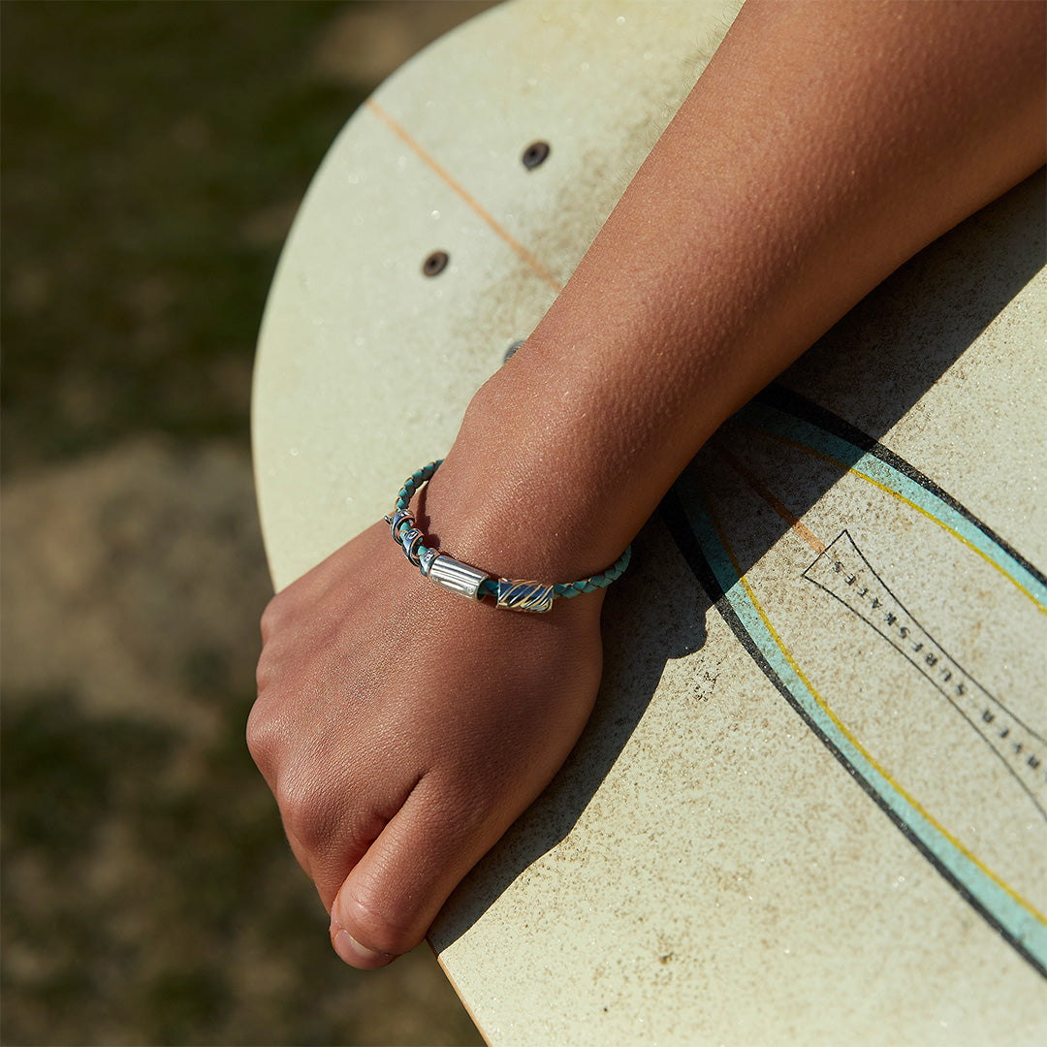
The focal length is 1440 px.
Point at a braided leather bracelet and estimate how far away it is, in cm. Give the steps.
Location: (475, 576)
Opposite edges: (385, 522), (603, 586)
Size in pixels = √((603 - 385)² + (586 - 522)²) = 227 px
True size ≈ 6.2 cm
Distance = focal length · true size / size in pixels = 1440 · 6.2 / 227 = 39.3 cm
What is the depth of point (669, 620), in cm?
42.0
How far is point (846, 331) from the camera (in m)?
0.414
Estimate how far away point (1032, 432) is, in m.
0.383
